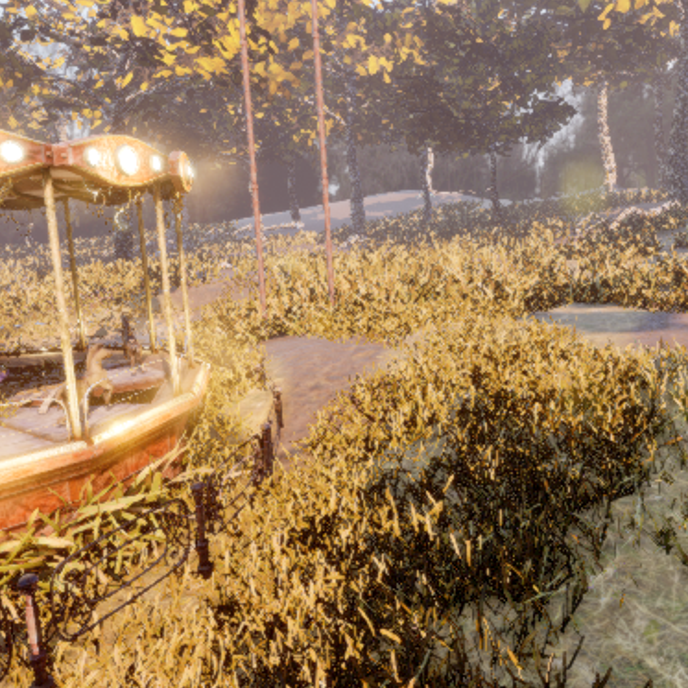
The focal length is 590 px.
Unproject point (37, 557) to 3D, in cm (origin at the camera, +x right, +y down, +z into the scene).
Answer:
(-355, 246, 739)

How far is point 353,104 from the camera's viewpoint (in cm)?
5831

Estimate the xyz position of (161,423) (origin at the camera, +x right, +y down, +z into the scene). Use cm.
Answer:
(-255, 108, 864)

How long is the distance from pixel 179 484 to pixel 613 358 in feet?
23.9

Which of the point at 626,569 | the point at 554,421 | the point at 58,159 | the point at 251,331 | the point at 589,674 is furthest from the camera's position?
the point at 251,331

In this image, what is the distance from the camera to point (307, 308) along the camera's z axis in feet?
58.2

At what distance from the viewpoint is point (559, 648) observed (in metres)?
4.75

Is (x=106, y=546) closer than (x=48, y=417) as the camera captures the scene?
Yes

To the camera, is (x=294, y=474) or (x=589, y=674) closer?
(x=589, y=674)

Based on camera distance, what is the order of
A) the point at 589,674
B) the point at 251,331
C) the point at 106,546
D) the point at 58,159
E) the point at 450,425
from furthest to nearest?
the point at 251,331
the point at 450,425
the point at 106,546
the point at 58,159
the point at 589,674

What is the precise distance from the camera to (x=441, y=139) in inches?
1726

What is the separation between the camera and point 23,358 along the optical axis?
13.3 m

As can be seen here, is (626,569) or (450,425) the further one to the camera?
(450,425)

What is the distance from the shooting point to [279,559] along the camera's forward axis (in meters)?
7.52

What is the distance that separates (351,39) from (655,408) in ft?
158

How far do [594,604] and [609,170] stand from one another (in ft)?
209

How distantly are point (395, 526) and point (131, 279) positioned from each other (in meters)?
27.1

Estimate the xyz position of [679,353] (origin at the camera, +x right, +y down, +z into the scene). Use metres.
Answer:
(5.70, 0.14, 9.70)

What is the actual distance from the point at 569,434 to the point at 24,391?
9045 millimetres

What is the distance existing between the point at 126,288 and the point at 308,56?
2377cm

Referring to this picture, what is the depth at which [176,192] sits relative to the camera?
9632 mm

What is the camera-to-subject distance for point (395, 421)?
9785 millimetres

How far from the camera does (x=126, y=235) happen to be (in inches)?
1553
